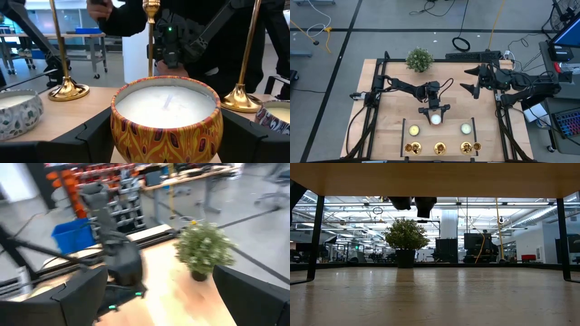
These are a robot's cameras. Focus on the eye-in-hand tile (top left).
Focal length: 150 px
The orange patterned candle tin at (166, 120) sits 3 cm from the gripper's fingertips.
